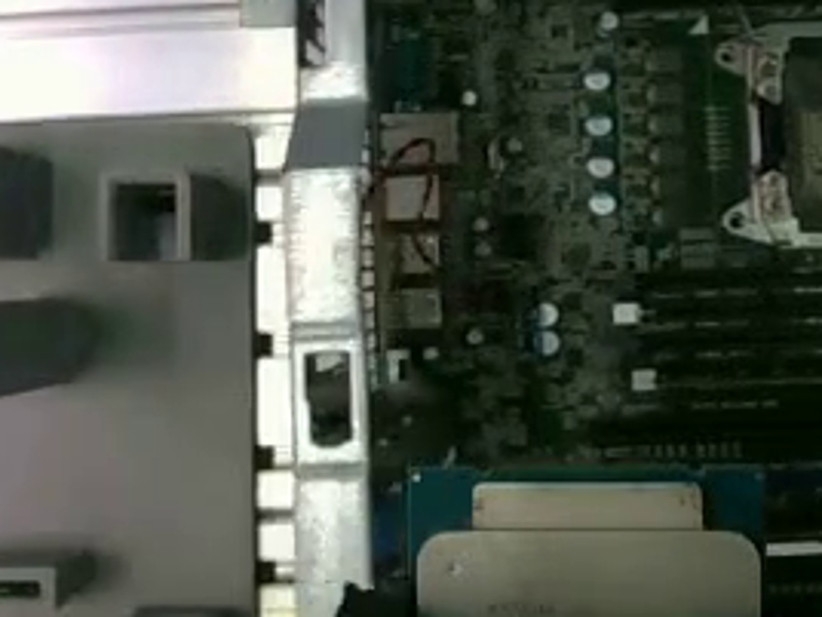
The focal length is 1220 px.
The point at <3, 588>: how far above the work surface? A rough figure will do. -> 2 centimetres
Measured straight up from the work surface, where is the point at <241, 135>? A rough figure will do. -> 0 centimetres
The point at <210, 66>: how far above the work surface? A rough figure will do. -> 0 centimetres
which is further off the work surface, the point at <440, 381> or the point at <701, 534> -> the point at <701, 534>
